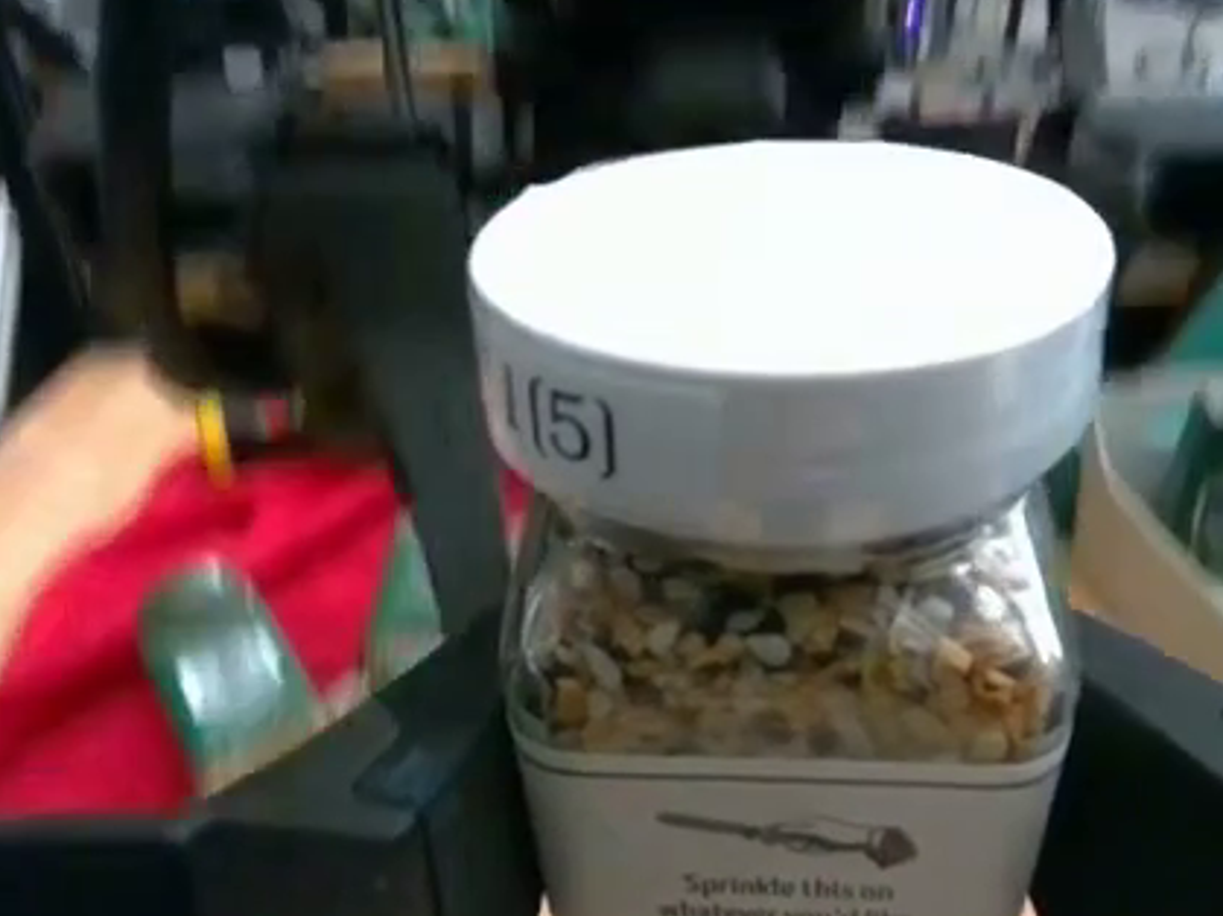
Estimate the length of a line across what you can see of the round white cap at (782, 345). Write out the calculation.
True size ≈ 3.9 cm
Edges: (480, 345), (1098, 345)
Apparent size = 1098 − 480 = 618 px
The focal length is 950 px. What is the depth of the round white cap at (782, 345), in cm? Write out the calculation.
Distance from the camera = focal length × true size ÷ apparent size = 950 × 3.9 ÷ 618 = 6.0 cm
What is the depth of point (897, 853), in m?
0.07
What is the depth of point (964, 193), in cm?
7.0
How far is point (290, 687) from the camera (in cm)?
30.7
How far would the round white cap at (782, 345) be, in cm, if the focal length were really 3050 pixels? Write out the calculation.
Distance from the camera = focal length × true size ÷ apparent size = 3050 × 3.9 ÷ 618 = 19.2 cm
